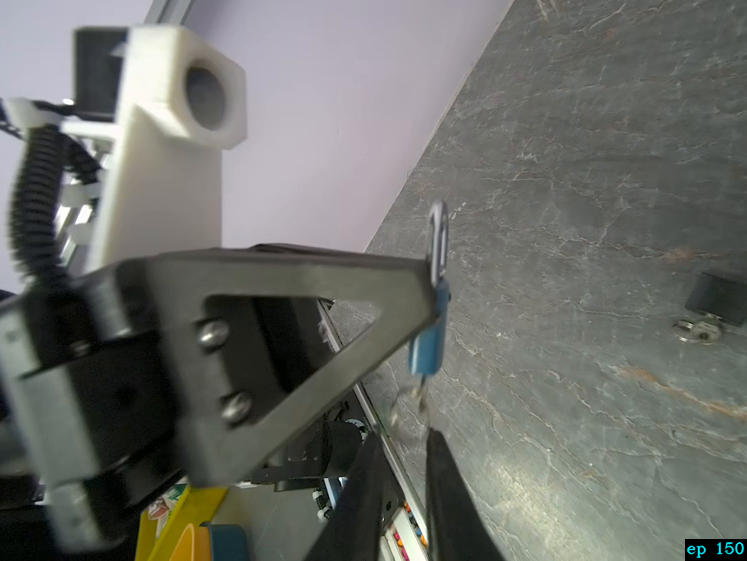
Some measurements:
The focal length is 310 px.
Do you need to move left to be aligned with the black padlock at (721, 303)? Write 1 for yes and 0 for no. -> 0
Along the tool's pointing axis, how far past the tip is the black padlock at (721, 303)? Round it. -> 13 centimeters
